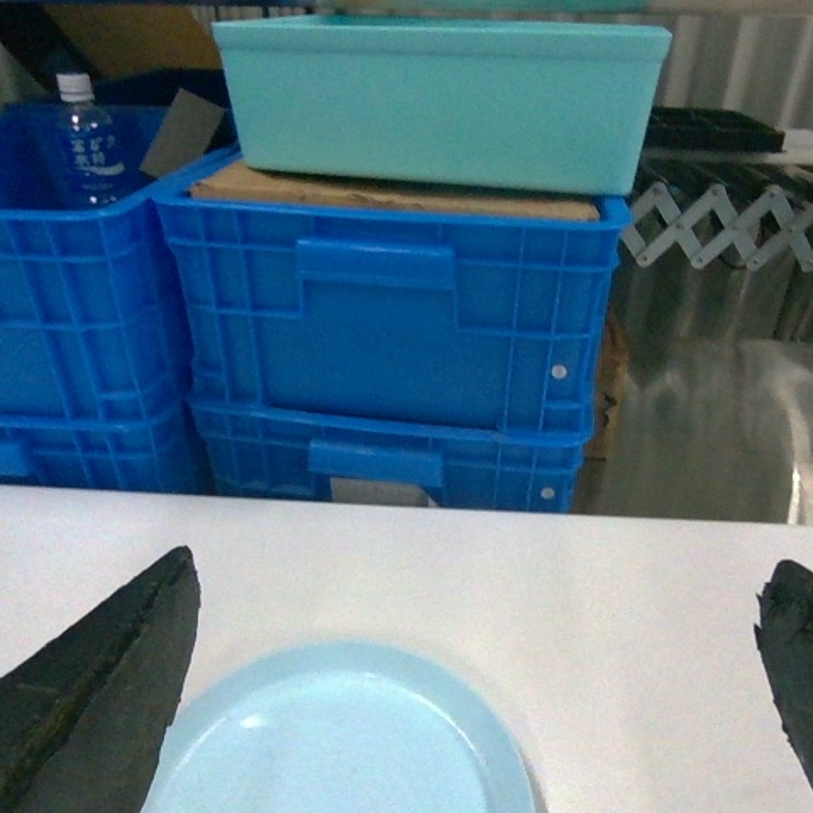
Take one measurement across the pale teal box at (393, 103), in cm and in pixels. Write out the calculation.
Real span ~ 29.8 cm
Edge pixels: (230, 98), (650, 111)
Apparent span = sqrt((650 - 230)**2 + (111 - 98)**2) = 420 px
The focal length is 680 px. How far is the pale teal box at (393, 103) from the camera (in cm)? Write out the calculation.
Distance = focal length * real span / apparent span = 680 * 29.8 / 420 = 48.2 cm
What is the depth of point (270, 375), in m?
0.508
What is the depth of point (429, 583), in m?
0.442
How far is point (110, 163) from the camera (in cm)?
72.8
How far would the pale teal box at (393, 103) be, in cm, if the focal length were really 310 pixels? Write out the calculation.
Distance = focal length * real span / apparent span = 310 * 29.8 / 420 = 22.0 cm
